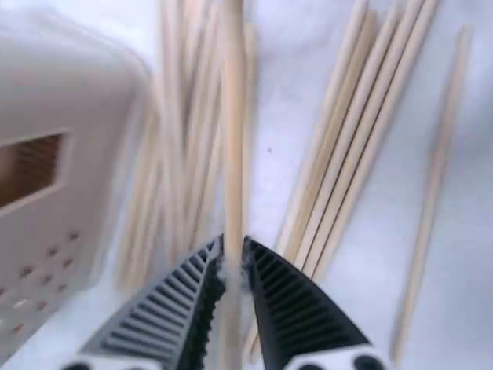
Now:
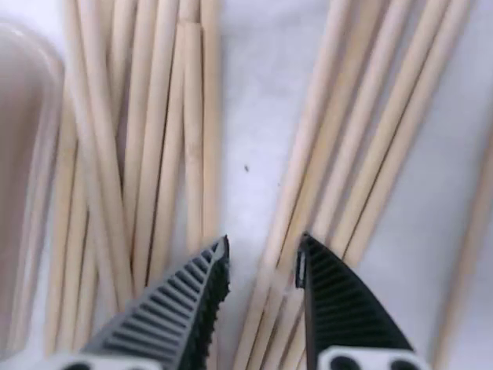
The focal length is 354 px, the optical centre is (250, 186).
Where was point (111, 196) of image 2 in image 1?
[176, 165]
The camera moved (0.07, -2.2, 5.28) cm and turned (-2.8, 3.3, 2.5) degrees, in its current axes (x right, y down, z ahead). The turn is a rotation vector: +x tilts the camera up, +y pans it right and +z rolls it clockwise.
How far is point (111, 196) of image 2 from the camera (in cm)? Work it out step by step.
Same point in image 1: (176, 165)
Lens distortion: small
Corrected for the turn = (176, 165) rotated by (2.8, -3.3, -2.5) degrees = (153, 151)
Disparity in y = 151 - 196 = -45 px
Pixels from centre = 151 - 186 = -35 px
Depth = (focal length * move down - pixels from centre * move ahead) / disparity = (354 * (-2.2) - (-35) * 5.28) / (-45) = (-778.8 - (-184.8)) / (-45) = -594 / (-45) = 13.2 cm
